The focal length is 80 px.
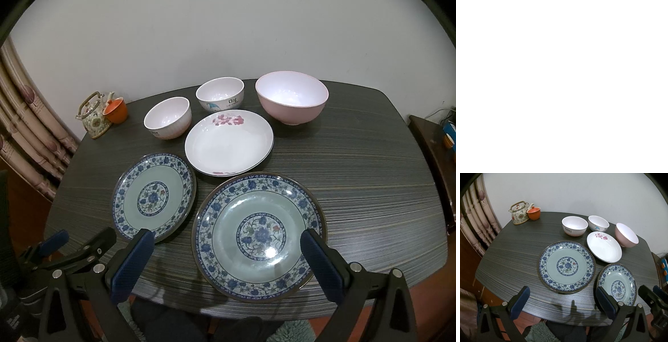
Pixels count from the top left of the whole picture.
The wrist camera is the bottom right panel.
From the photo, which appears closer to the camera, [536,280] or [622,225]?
[536,280]

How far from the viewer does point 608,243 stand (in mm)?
340

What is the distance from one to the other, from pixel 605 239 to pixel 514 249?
0.435m

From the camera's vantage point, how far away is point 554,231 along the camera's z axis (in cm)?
37.1

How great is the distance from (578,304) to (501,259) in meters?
0.352

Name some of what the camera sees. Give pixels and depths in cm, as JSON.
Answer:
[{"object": "orange lidded cup", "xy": [533, 213], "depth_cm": 38.5}, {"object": "dark striped wooden table", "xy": [512, 256], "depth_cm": 28.8}, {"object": "floral ceramic teapot", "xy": [519, 214], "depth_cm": 37.3}]

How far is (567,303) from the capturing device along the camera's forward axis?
208 mm

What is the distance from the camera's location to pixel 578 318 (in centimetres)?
18.3

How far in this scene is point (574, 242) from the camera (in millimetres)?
291

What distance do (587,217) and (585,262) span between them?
15.13 inches

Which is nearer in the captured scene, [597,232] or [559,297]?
[559,297]

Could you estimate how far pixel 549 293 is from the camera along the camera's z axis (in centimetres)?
22.1

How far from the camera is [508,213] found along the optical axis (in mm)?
522

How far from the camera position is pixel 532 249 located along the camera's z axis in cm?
30.7

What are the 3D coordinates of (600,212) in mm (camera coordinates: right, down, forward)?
(258, -339, 427)

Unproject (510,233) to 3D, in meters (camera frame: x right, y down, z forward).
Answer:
(-0.302, -0.164, 0.368)

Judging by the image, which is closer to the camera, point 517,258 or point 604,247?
point 517,258

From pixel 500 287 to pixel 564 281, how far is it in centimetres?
23.4
